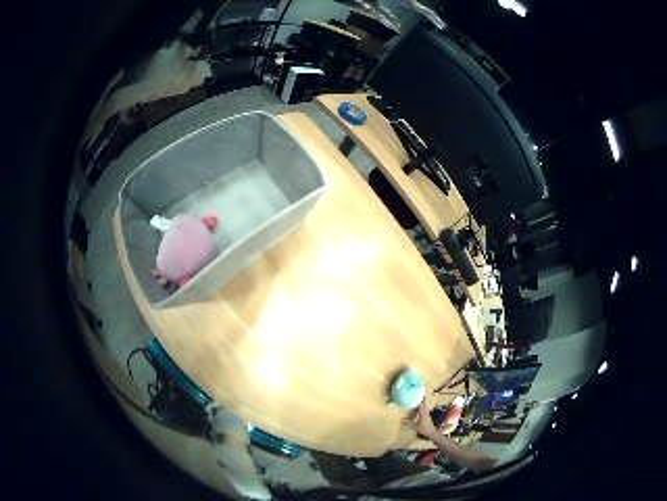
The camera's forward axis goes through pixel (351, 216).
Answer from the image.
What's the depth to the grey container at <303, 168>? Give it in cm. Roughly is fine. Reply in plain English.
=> It's about 30cm away.
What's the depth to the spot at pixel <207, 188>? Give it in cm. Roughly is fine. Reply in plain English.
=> It's about 28cm away.
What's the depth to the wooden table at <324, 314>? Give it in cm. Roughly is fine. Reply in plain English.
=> It's about 35cm away.
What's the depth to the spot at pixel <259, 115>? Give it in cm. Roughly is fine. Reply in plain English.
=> It's about 25cm away.
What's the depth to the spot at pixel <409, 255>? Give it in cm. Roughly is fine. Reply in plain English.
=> It's about 53cm away.
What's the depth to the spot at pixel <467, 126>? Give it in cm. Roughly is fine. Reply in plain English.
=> It's about 40cm away.
